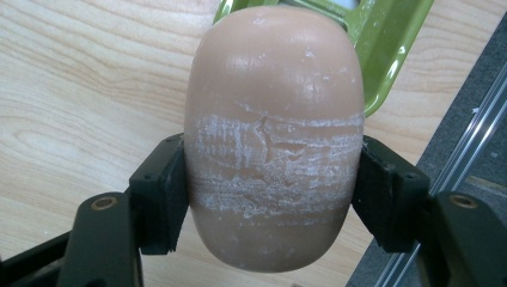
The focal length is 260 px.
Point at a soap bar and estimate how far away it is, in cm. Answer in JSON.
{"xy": [275, 116], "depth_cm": 6.7}
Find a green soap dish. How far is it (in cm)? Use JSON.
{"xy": [383, 23], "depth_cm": 13.3}
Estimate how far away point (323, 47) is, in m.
0.068
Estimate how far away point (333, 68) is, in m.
0.069
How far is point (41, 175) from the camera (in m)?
0.173
